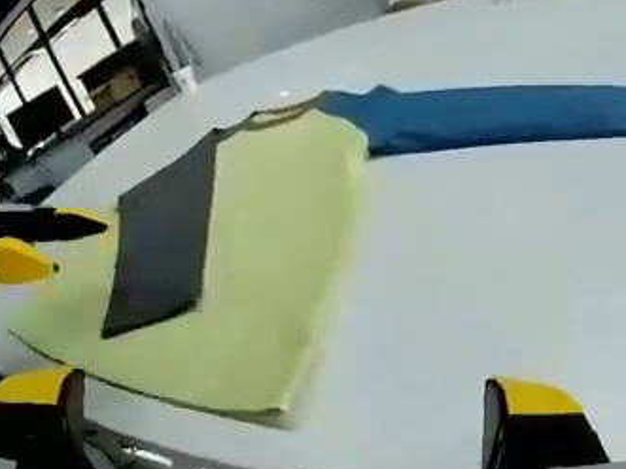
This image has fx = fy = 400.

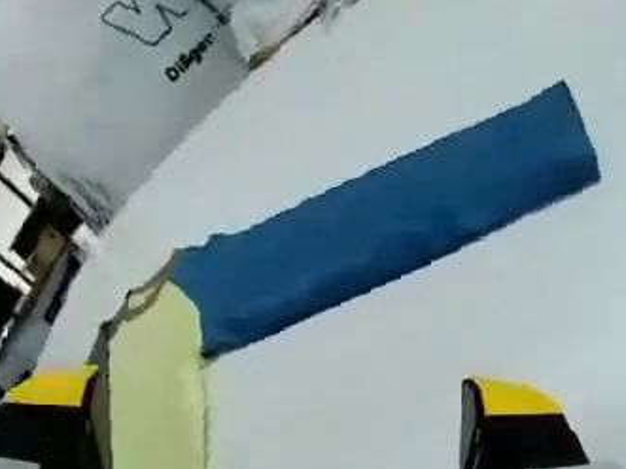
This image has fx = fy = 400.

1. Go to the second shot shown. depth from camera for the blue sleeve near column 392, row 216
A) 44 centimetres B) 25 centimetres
B
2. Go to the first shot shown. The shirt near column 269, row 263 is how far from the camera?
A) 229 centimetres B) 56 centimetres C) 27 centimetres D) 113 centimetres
C
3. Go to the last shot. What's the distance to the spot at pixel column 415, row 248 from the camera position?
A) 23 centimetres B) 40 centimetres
A
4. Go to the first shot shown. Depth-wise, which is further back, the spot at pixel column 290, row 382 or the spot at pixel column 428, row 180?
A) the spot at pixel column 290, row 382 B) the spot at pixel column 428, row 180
B
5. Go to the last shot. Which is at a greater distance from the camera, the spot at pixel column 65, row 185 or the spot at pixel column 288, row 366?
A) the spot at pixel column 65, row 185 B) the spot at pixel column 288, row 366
A
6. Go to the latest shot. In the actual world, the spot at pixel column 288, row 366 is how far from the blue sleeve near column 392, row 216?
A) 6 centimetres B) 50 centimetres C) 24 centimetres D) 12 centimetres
D
